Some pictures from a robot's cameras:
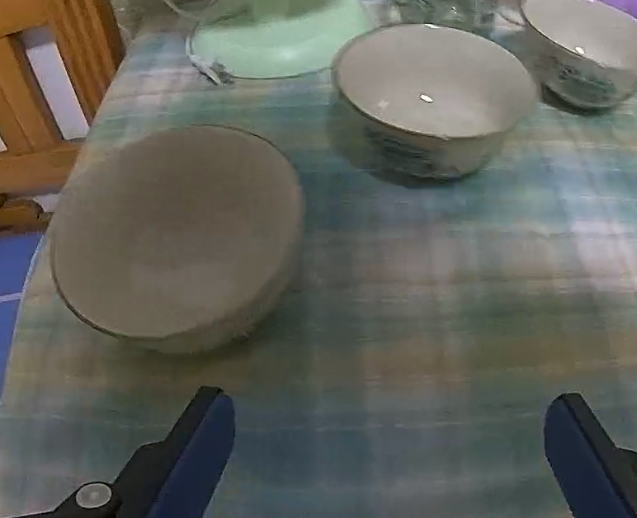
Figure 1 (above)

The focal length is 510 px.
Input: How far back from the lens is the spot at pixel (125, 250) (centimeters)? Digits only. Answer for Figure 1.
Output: 24.9
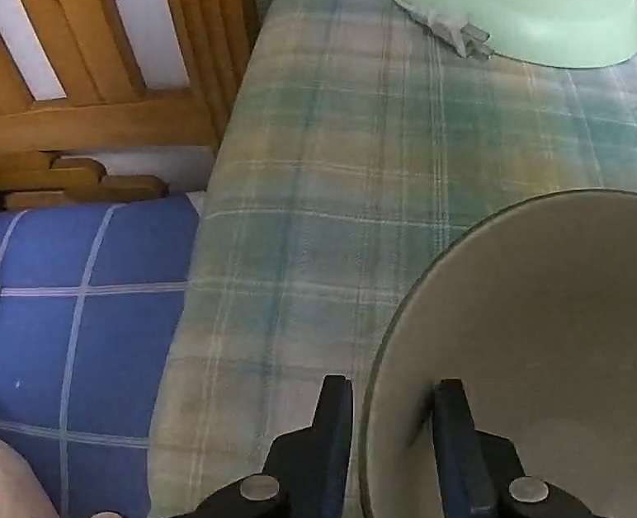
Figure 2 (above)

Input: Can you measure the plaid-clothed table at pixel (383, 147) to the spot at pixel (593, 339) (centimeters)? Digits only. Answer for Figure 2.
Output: 12.1
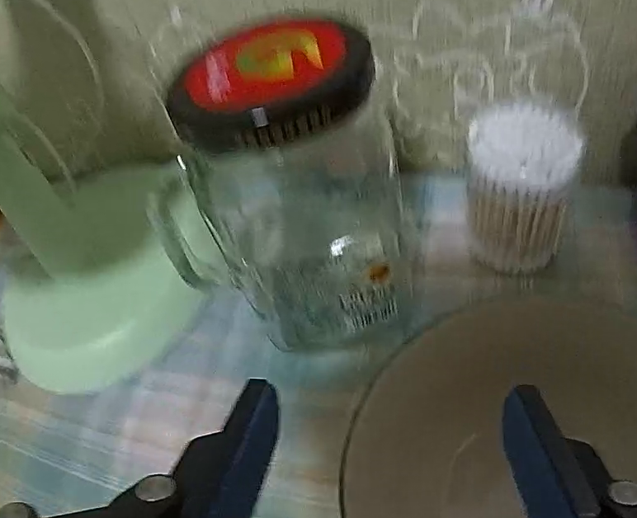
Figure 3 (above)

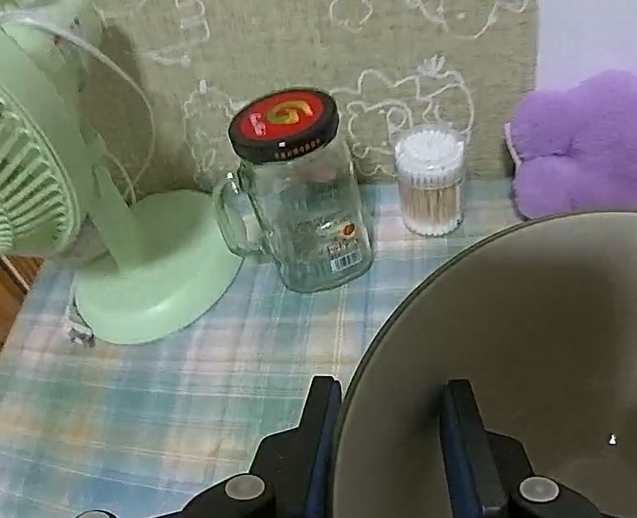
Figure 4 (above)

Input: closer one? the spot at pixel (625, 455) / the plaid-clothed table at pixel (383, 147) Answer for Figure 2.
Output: spot at pixel (625, 455)
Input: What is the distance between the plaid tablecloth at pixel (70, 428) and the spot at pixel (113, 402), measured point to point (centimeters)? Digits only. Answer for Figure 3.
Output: 3.2
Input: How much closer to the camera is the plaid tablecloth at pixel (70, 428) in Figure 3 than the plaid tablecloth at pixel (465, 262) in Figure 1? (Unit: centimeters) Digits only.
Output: 4.0
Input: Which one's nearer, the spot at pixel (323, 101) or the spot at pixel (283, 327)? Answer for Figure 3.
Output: spot at pixel (323, 101)
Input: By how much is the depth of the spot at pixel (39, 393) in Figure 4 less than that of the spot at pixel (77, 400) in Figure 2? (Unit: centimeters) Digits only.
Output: 7.7
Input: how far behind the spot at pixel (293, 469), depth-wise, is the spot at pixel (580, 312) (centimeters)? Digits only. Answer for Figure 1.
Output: 3.6
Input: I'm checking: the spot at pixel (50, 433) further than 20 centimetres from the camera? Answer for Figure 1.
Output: Yes
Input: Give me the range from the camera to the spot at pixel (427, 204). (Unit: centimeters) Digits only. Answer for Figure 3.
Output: 28.9
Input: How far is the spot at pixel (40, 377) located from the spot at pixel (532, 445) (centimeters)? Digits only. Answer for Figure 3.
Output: 27.6
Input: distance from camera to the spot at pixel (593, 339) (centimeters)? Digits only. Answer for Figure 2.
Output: 13.0
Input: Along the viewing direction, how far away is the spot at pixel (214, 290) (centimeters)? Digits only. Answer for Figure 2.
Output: 18.3
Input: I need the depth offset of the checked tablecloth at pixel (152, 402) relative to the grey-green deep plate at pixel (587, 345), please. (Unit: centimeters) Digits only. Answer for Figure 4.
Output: 22.7
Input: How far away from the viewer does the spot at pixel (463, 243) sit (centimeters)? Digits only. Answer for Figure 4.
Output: 39.2
